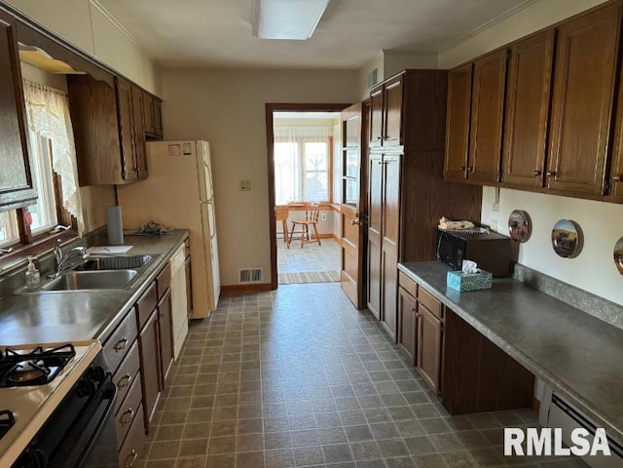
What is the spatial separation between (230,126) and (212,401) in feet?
9.97

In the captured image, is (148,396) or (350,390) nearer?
(148,396)

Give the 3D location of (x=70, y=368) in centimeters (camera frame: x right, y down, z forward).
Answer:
(-80, 45, 141)

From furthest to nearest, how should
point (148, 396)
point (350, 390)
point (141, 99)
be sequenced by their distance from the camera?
point (141, 99) → point (350, 390) → point (148, 396)

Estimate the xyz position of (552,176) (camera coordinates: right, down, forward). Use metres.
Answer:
(1.13, -0.27, 1.98)

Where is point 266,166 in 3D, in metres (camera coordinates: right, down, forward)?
(-0.52, -0.78, 4.88)

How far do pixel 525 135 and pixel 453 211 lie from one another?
1.11 metres

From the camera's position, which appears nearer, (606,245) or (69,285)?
(606,245)

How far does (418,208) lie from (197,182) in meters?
2.09

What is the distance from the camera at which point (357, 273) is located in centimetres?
439

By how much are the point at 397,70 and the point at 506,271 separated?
2.18m

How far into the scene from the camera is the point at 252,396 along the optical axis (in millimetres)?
2887

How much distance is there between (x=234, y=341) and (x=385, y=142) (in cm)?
215

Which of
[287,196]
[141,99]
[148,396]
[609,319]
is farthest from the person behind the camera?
[287,196]

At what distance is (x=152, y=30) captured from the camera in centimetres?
324

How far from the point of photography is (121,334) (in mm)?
1975

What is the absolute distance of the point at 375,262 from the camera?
3.98 meters

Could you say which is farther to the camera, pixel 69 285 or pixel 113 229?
pixel 113 229

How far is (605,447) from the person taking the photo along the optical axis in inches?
81.9

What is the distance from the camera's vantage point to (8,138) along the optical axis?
164 centimetres

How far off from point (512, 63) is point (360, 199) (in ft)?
6.89

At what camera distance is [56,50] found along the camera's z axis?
7.21ft

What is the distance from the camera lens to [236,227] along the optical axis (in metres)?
4.96
